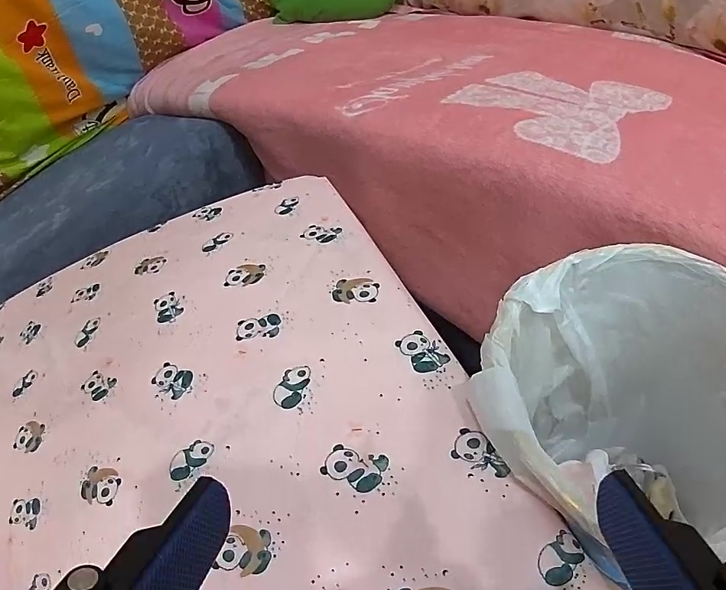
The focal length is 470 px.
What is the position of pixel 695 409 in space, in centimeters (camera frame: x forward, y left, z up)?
(34.0, -29.9, -9.7)

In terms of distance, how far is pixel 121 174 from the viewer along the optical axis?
2.268 feet

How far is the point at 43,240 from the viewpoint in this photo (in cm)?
58.5

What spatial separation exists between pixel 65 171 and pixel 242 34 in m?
0.534

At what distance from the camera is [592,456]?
36.5 cm

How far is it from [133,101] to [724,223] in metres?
1.112

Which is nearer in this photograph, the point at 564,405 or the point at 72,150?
the point at 564,405

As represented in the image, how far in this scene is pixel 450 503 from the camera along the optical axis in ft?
0.714

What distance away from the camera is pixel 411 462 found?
0.240m

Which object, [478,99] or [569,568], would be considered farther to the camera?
[478,99]

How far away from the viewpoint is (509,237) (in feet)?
1.431

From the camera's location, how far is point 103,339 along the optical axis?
0.360 metres

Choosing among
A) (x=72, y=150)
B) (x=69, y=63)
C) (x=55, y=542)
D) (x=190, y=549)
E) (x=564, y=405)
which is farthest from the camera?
(x=72, y=150)

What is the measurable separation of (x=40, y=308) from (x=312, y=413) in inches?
13.87

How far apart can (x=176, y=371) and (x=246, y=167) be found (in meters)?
0.554

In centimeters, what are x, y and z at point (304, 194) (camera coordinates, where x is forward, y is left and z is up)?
(48.2, 6.1, 10.5)

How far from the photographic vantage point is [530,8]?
2.936ft

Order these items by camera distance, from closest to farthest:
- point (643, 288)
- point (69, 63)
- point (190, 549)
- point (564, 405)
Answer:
point (190, 549), point (643, 288), point (564, 405), point (69, 63)

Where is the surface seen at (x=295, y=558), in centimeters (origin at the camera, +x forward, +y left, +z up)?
(20.9, 3.7, -13.0)

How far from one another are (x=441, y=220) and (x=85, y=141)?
0.867 meters

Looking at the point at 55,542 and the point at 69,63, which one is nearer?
the point at 55,542

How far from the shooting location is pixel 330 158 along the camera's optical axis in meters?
0.576

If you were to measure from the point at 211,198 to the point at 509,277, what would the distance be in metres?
0.534
